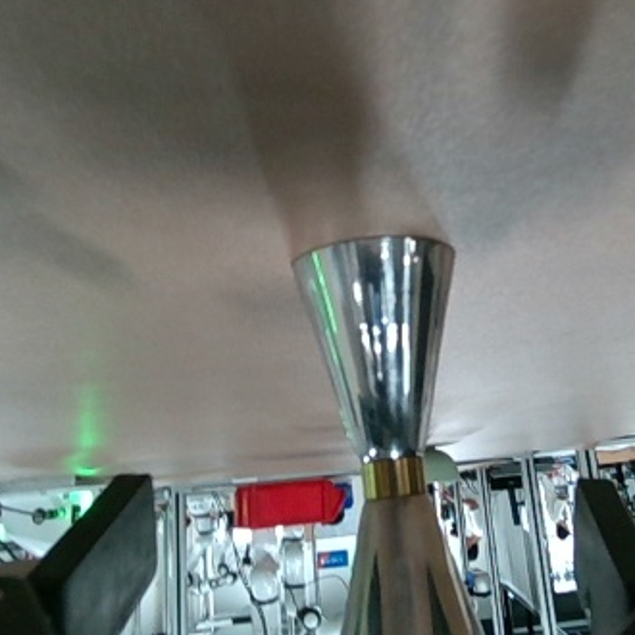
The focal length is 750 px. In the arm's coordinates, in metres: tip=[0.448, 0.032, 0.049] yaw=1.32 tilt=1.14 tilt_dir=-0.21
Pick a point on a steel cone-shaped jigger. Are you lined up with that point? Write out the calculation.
Steel cone-shaped jigger: at (372, 291)
Where the gripper would land if lowered vertically: (363, 524)
Error right in the image ≈ 0.008 m
Error up in the image ≈ 0.009 m
Image right, in the arm's axes = (cos(yaw), sin(yaw)) = (cos(1.32), sin(1.32)) = (0.248, 0.969)
Image up, in the arm's axes = (-sin(yaw), cos(yaw)) = (-0.969, 0.248)
Move = error right × image right + error up × image up = 0.008 × (0.248, 0.969) + 0.009 × (-0.969, 0.248) = (-0.007, 0.010) m
Goal = tip + move = (0.448, 0.032) + (-0.007, 0.010) = (0.441, 0.042) m
Length of the move = √((-0.007)² + 0.010²) = 0.012 m
Lined up (within 0.02 m)? 0.012 < 0.02, so yes
